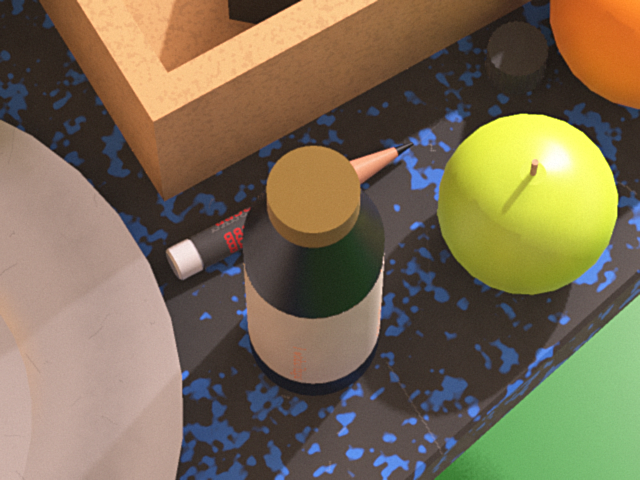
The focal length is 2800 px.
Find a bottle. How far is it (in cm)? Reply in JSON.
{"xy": [313, 273], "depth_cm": 91.3}
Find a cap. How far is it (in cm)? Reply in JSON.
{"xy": [516, 57], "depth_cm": 104.6}
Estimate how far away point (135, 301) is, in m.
1.015
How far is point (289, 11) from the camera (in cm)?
98.9
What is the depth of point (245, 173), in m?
1.048
